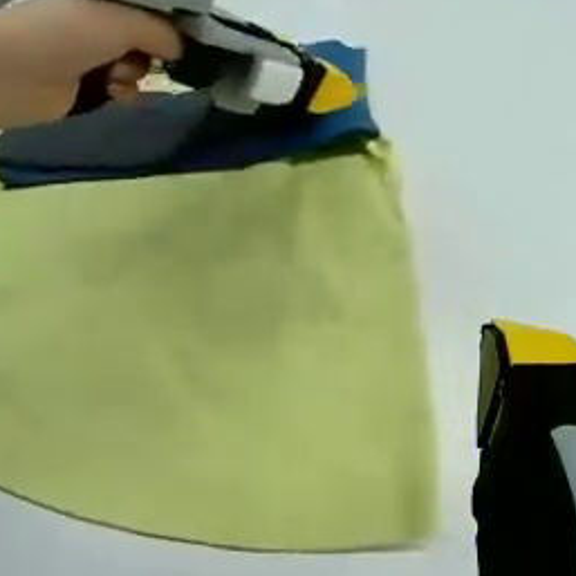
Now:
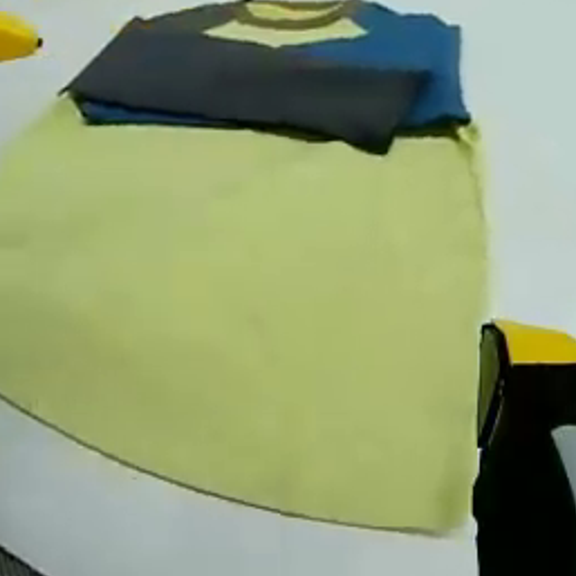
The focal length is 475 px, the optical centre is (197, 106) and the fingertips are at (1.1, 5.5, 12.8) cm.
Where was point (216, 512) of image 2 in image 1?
[172, 554]
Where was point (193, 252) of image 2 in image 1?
[117, 299]
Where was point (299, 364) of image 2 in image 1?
[230, 397]
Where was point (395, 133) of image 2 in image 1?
[307, 157]
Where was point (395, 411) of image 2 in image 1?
[334, 434]
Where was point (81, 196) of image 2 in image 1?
[5, 257]
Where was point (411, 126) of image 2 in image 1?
[321, 147]
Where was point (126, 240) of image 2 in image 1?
[51, 296]
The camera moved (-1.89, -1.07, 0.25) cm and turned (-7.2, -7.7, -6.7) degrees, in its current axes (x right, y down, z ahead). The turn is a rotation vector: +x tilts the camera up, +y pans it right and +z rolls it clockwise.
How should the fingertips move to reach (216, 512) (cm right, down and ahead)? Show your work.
Match in image 1: (172, 554)
Lens distortion: too large to triangulate
Depth ≈ 13.9 cm
Right of the camera ≈ 0.7 cm
Down from the camera ≈ 16.4 cm
Offset = (right, down, depth) − fingertips = (0.7, 16.4, 13.9) − (1.1, 5.5, 12.8) = (-0.4, 10.9, 1.1) cm
Between the fingers? no
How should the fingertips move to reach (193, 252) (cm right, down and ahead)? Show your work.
Match in image 1: (117, 299)
Lens distortion: too large to triangulate
Depth ≈ 25.7 cm
Right of the camera ≈ -0.2 cm
Down from the camera ≈ 8.2 cm
Offset = (right, down, depth) − fingertips = (-0.2, 8.2, 25.7) − (1.1, 5.5, 12.8) = (-1.3, 2.7, 12.9) cm
Between the fingers? no
